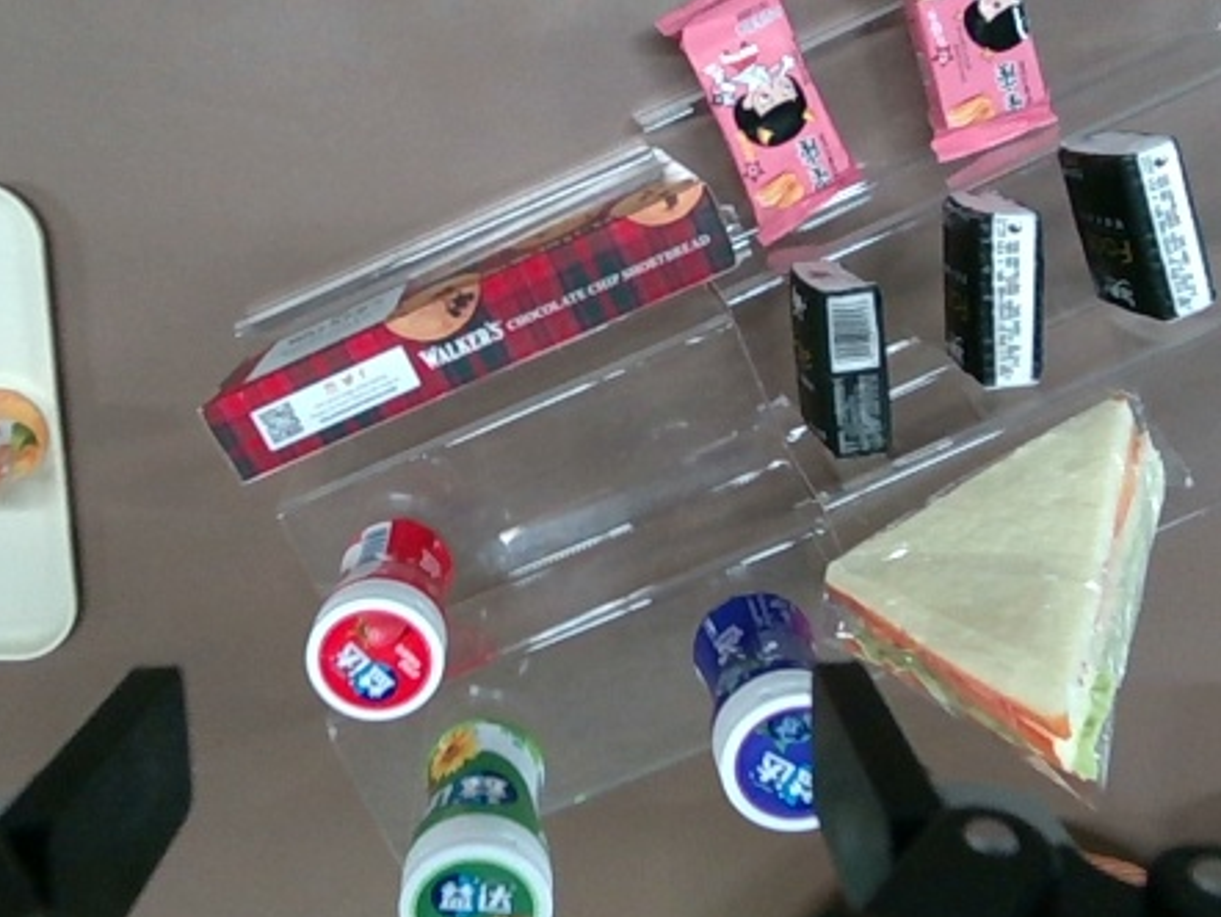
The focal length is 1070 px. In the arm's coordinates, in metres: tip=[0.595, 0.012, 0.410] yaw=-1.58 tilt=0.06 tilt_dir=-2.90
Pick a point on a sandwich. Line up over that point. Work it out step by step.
Sandwich: at (1020, 586)
Spot straight below the gripper: (544, 298)
Error right in the picture ≈ 0.169 m
Error up in the picture ≈ -0.091 m
Picture right, in the arm's axes = (cos(yaw), sin(yaw)) = (cos(-1.58), sin(-1.58)) = (-0.009, -1.000)
Picture up, in the arm's axes = (-sin(yaw), cos(yaw)) = (1.000, -0.009)
Move = error right * picture right + error up * picture up = 0.169 * (-0.009, -1.000) + (-0.091) * (1.000, -0.009) = (-0.093, -0.168) m
Target = tip + move = (0.595, 0.012) + (-0.093, -0.168) = (0.502, -0.156) m
Distance to move = sqrt((-0.093)^2 + (-0.168)^2) = 0.192 m
Already lined up (within 0.02 m)? 0.192 >= 0.02, so no
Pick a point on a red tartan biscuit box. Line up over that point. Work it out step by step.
Red tartan biscuit box: at (484, 343)
Spot straight below the gripper: (544, 298)
Error right in the picture ≈ -0.026 m
Error up in the picture ≈ -0.019 m
Picture right, in the arm's axes = (cos(yaw), sin(yaw)) = (cos(-1.58), sin(-1.58)) = (-0.009, -1.000)
Picture up, in the arm's axes = (-sin(yaw), cos(yaw)) = (1.000, -0.009)
Move = error right * picture right + error up * picture up = -0.026 * (-0.009, -1.000) + (-0.019) * (1.000, -0.009) = (-0.019, 0.026) m
Target = tip + move = (0.595, 0.012) + (-0.019, 0.026) = (0.576, 0.038) m
Distance to move = sqrt((-0.019)^2 + 0.026^2) = 0.032 m
Already lined up (within 0.02 m)? 0.032 >= 0.02, so no
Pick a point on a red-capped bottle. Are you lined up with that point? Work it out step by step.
Red-capped bottle: at (377, 642)
Spot straight below the gripper: (544, 298)
Error right in the picture ≈ -0.069 m
Error up in the picture ≈ -0.127 m
Picture right, in the arm's axes = (cos(yaw), sin(yaw)) = (cos(-1.58), sin(-1.58)) = (-0.009, -1.000)
Picture up, in the arm's axes = (-sin(yaw), cos(yaw)) = (1.000, -0.009)
Move = error right * picture right + error up * picture up = -0.069 * (-0.009, -1.000) + (-0.127) * (1.000, -0.009) = (-0.126, 0.070) m
Target = tip + move = (0.595, 0.012) + (-0.126, 0.070) = (0.469, 0.082) m
Distance to move = sqrt((-0.126)^2 + 0.070^2) = 0.144 m
Lined up (within 0.02 m)? 0.144 >= 0.02, so no
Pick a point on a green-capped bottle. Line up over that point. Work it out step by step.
Green-capped bottle: at (476, 860)
Spot straight below the gripper: (544, 298)
Error right in the picture ≈ -0.027 m
Error up in the picture ≈ -0.179 m
Picture right, in the arm's axes = (cos(yaw), sin(yaw)) = (cos(-1.58), sin(-1.58)) = (-0.009, -1.000)
Picture up, in the arm's axes = (-sin(yaw), cos(yaw)) = (1.000, -0.009)
Move = error right * picture right + error up * picture up = -0.027 * (-0.009, -1.000) + (-0.179) * (1.000, -0.009) = (-0.179, 0.029) m
Target = tip + move = (0.595, 0.012) + (-0.179, 0.029) = (0.416, 0.041) m
Distance to move = sqrt((-0.179)^2 + 0.029^2) = 0.181 m
Already lined up (within 0.02 m)? 0.181 >= 0.02, so no
